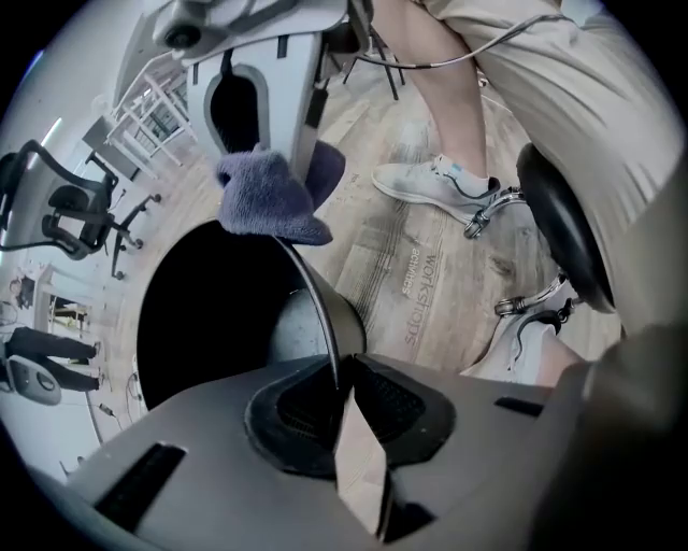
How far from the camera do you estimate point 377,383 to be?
0.08m

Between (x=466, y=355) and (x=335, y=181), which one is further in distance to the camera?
(x=466, y=355)

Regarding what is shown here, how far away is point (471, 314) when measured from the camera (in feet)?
0.93

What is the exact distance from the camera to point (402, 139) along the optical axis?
0.46 meters

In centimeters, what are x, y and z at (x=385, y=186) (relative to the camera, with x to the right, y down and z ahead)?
(10.1, -22.9, 38.6)

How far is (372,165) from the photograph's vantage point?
1.441 feet

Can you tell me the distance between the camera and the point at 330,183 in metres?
0.15

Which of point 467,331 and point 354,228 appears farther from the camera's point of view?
point 354,228

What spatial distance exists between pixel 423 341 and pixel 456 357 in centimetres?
7.9

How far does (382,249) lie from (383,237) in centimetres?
3.0

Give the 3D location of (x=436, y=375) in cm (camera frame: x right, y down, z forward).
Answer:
(4.3, 4.8, 6.5)

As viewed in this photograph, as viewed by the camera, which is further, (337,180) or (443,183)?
(443,183)

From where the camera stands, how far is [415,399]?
53 mm

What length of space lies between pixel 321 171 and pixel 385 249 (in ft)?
0.80

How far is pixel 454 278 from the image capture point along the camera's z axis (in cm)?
31.1

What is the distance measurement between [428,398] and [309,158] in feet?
0.57

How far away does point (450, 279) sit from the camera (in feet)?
1.02
